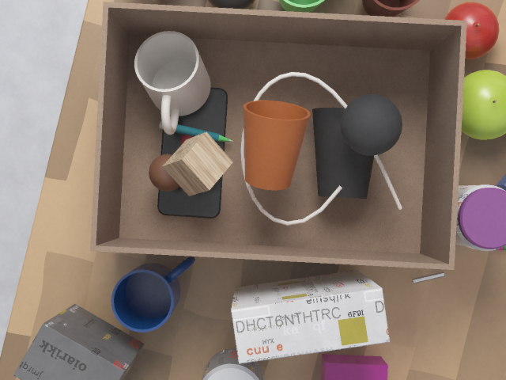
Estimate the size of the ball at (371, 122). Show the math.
Actual span ≈ 6.5 cm
Opposite edges: (371, 94), (371, 155)
Span in pixels = 155 − 94 = 61 px
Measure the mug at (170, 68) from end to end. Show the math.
Actual span ≈ 10.3 cm
Opposite edges: (153, 34), (192, 113)
Span in pixels = √((192 − 153)² + (113 − 34)²) = 88 px
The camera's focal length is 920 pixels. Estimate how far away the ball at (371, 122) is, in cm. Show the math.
Distance from the camera = focal length × actual span / span in pixels = 920 × 6.5 / 61 = 98.0 cm
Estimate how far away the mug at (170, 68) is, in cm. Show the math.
Distance from the camera = focal length × actual span / span in pixels = 920 × 10.3 / 88 = 107.7 cm
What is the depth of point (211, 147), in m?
1.020
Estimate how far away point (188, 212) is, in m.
1.115
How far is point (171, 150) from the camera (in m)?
1.115
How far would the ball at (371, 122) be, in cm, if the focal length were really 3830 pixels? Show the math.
Distance from the camera = focal length × actual span / span in pixels = 3830 × 6.5 / 61 = 408.1 cm
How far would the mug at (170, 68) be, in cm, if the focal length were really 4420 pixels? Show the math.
Distance from the camera = focal length × actual span / span in pixels = 4420 × 10.3 / 88 = 517.3 cm
